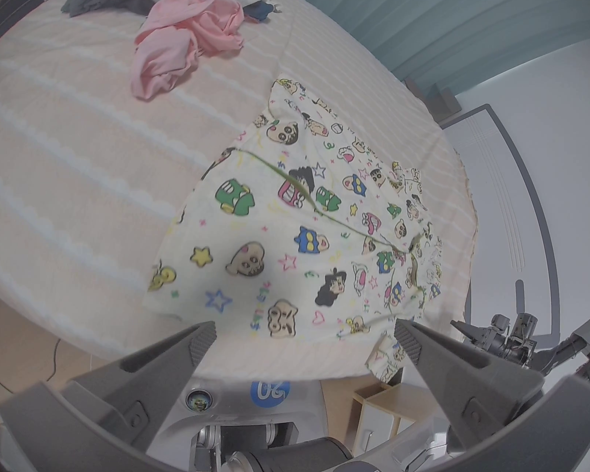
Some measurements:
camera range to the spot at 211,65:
23.5 cm
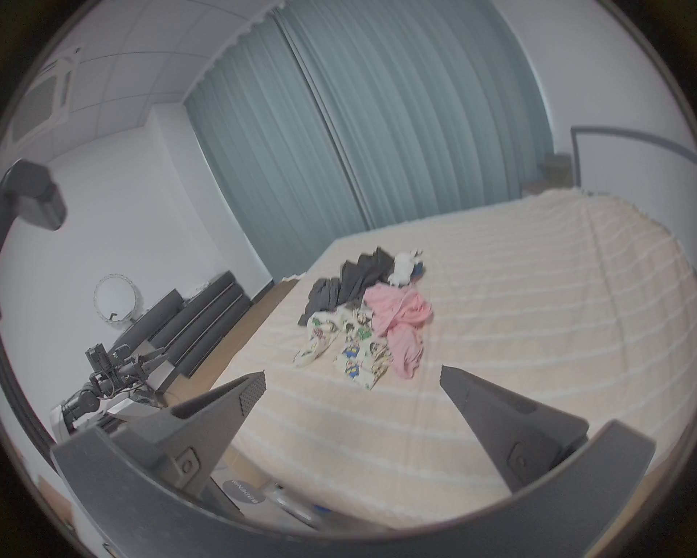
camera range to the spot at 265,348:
70.0 cm
